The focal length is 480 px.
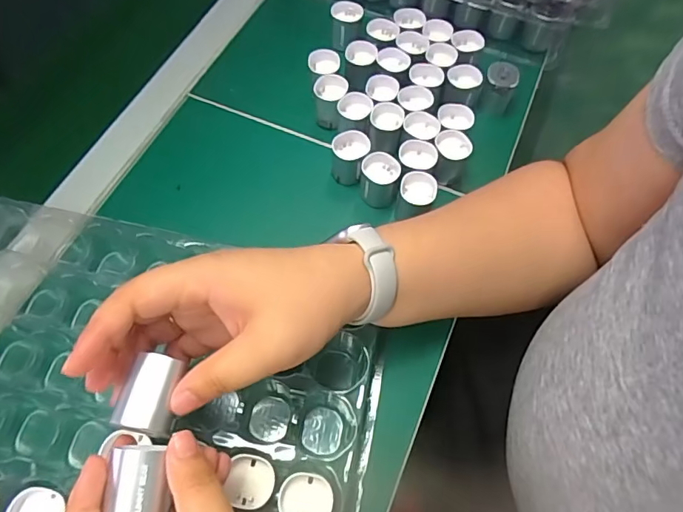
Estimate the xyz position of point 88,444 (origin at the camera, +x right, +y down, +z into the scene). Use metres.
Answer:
(-0.168, 0.125, 0.320)

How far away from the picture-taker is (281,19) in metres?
0.504

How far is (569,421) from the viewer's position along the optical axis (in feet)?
0.728

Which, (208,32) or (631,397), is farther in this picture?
(208,32)

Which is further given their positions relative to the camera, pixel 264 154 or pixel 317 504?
pixel 264 154

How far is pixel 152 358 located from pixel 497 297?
0.221 metres

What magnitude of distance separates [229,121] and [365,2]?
0.655ft

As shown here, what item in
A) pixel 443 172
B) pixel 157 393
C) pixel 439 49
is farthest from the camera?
pixel 439 49

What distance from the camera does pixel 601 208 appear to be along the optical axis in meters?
0.301

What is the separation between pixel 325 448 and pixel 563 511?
14.8 centimetres

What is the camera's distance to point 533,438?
0.781ft

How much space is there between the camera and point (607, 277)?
9.43 inches

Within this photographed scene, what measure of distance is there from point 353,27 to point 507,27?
0.512 feet

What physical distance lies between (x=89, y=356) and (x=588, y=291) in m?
0.245

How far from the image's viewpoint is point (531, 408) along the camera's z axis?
0.245 m

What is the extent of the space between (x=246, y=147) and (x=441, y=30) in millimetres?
234

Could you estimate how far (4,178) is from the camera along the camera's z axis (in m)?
1.105

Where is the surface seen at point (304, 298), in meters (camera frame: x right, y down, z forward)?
(-0.019, 0.022, 0.246)

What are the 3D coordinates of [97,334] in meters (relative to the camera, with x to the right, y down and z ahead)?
(-0.109, 0.035, 0.215)

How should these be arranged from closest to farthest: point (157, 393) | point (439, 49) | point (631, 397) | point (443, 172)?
point (631, 397)
point (157, 393)
point (443, 172)
point (439, 49)

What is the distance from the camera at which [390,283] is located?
0.274 meters

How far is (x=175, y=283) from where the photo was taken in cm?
22.9
